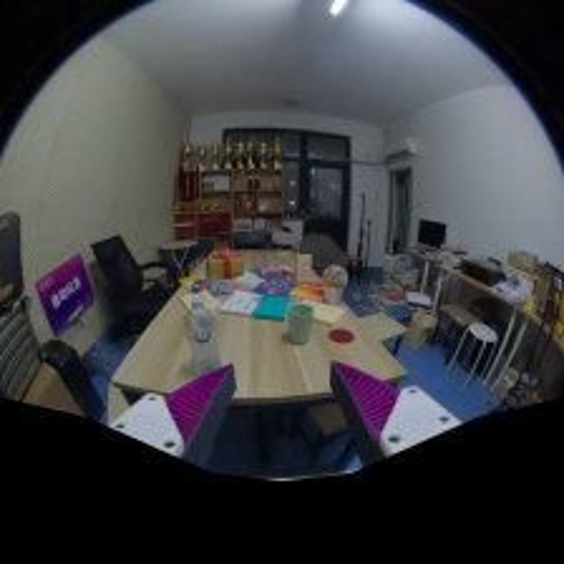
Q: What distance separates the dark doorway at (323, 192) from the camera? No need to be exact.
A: It's roughly 3.8m from the lens.
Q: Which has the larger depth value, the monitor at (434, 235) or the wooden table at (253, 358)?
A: The monitor is further away.
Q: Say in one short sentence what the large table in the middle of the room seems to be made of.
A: It seems to be made of light-coloured wood.
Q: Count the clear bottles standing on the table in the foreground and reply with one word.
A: One
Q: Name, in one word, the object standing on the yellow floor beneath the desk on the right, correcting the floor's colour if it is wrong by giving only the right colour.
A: Blue
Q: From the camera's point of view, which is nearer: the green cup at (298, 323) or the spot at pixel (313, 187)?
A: I'd say the green cup at (298, 323).
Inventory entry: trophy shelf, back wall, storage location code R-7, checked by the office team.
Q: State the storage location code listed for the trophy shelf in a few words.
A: Location code R-7
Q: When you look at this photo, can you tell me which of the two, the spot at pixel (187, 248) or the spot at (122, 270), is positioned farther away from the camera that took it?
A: The spot at pixel (187, 248).
